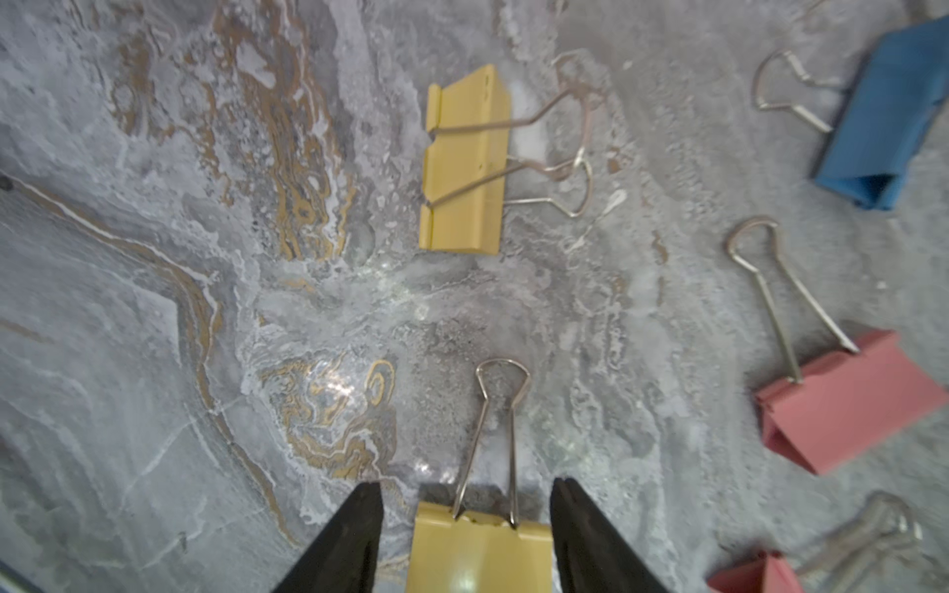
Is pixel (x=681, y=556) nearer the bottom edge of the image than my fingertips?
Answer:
yes
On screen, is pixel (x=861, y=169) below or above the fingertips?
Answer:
above
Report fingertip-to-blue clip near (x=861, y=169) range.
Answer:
16.1 centimeters
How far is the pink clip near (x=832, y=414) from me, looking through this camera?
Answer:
11.2 centimeters
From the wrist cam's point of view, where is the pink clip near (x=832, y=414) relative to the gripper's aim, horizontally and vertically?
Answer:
12.3 centimeters right, then 0.6 centimeters up
